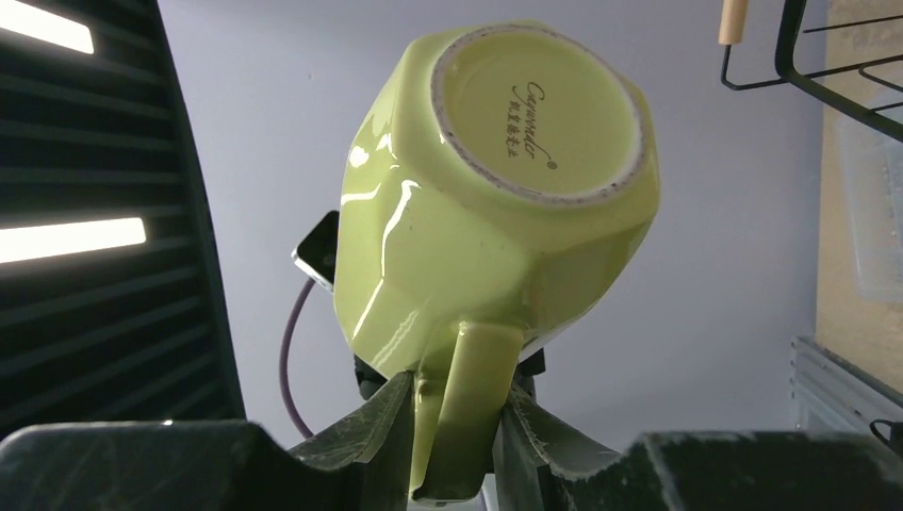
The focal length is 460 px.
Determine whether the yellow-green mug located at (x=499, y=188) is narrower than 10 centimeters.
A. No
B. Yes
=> B.
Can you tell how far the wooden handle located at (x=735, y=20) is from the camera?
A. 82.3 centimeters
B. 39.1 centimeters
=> B.
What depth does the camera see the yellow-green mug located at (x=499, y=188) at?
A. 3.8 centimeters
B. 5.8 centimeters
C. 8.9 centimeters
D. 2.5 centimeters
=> C.
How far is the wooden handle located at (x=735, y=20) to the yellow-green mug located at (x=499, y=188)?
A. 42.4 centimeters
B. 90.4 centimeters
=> A.
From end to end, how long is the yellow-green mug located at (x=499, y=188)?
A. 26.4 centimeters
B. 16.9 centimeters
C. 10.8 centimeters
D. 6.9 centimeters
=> C.
